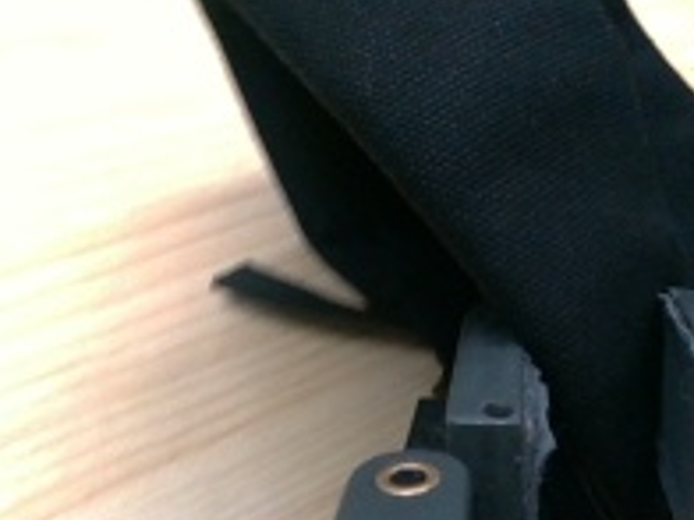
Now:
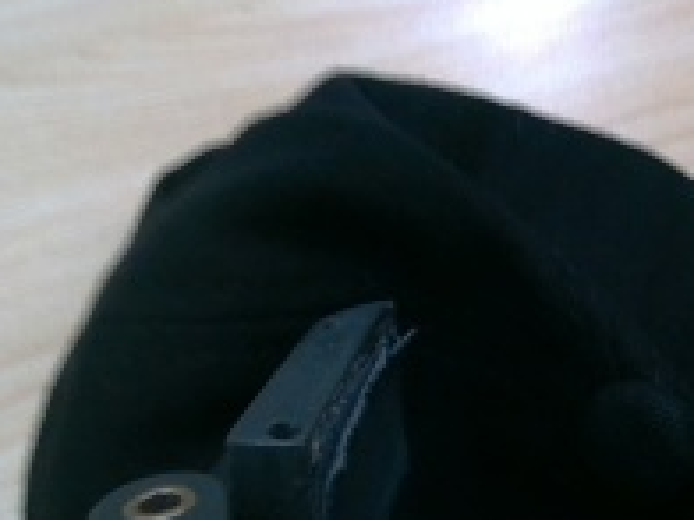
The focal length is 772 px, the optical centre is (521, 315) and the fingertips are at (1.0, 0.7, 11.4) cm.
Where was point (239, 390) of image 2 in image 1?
[379, 140]
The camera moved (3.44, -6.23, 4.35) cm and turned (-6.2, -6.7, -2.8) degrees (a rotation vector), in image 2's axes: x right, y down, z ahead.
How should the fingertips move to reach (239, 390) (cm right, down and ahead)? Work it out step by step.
Match in image 1: (379, 140)
Lens distortion: small
With the camera's turn undone = (379, 140) rotated by (6.2, 6.7, 2.8) degrees = (479, 48)
Parallax in y = 48 − 390 = -342 px
Pixels from centre = 48 − 315 = -267 px
Depth = (focal length × move down − pixels from centre × move ahead) / parallax = (772 × (-6.23) − (-267) × 4.35) / (-342) = (-4809.56 − (-1161.45)) / (-342) = -3648.11 / (-342) = 10.7 cm
Right of the camera = (x − centre x) × depth / focal length = (239 − 521) × 10.7 / 772 = -3.9 cm
Down from the camera = (y − centre y) × depth / focal length = (390 − 315) × 10.7 / 772 = 1.0 cm
Offset = (right, down, depth) − fingertips = (-3.9, 1.0, 10.7) − (1.0, 0.7, 11.4) = (-4.9, 0.3, -0.7) cm
Would closing now pinch that exact spot? maybe
